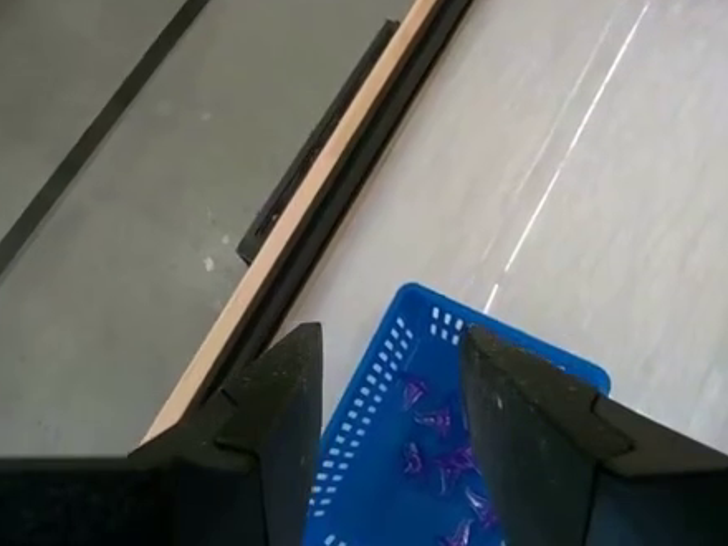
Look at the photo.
distance from fingertips to the blue basket @ (381, 507) - 23.0 cm.
